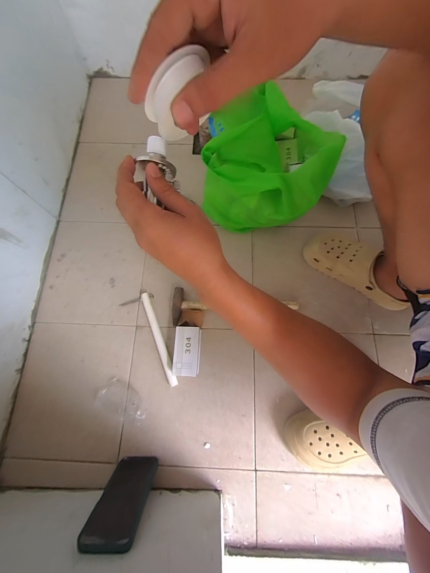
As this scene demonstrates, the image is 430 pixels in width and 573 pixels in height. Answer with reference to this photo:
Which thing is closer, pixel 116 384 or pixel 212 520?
pixel 212 520

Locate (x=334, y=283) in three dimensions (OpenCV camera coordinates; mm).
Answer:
(316, -8, 607)

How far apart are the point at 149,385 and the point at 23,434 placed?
0.288 m

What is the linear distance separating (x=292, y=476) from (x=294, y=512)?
6.0 centimetres

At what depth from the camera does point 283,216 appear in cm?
51.0

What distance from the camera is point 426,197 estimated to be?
30.2 centimetres

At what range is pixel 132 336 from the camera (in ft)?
1.891

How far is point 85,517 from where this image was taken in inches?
16.04

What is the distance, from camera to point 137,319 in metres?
0.590

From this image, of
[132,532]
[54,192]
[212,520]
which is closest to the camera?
[132,532]

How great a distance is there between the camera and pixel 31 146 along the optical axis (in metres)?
0.564

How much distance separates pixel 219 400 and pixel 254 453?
12.5 cm

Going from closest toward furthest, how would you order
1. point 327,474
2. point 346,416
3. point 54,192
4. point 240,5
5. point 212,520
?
1. point 240,5
2. point 346,416
3. point 212,520
4. point 327,474
5. point 54,192

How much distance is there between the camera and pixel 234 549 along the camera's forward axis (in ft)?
1.458

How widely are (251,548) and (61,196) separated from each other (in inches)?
38.10

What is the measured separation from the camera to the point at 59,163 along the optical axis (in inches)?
26.28

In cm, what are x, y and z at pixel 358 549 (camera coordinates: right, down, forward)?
(27.6, 50.8, 44.3)

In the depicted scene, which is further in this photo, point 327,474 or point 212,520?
point 327,474

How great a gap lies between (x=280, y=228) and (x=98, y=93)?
2.629 ft

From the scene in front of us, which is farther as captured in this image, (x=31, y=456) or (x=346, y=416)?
(x=31, y=456)

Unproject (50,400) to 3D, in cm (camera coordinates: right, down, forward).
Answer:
(-37.7, 26.2, 52.6)

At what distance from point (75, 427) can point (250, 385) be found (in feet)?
1.321

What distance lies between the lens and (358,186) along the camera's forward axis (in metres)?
0.595
